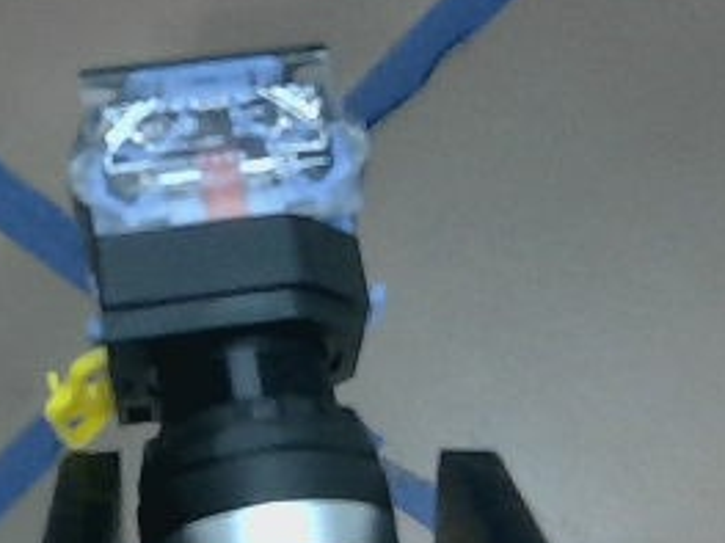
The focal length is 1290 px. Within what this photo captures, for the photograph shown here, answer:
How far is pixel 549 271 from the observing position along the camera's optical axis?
25.2cm

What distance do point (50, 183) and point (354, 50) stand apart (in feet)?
0.189

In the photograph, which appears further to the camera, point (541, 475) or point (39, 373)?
point (541, 475)

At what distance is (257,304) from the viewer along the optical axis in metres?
0.154

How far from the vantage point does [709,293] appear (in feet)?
0.864

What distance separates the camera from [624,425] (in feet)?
0.884

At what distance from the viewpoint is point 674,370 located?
0.268 meters

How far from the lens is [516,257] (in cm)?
24.9

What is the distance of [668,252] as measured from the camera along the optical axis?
258 millimetres

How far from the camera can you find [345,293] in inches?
6.28

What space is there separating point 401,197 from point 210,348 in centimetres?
8.9

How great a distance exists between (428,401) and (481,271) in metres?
0.028

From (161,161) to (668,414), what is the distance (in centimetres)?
14.8

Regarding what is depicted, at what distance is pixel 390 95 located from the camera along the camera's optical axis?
0.755 ft

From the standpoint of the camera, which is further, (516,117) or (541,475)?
(541,475)

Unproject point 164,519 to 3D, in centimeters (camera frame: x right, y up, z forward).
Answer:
(-2.3, -2.9, 14.8)

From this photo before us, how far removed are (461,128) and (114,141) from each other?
0.299 feet

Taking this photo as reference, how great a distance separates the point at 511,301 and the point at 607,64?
48mm

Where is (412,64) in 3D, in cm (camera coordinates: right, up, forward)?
(0.9, 3.6, 22.9)

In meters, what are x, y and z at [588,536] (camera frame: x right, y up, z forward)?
(0.046, -0.054, 0.277)
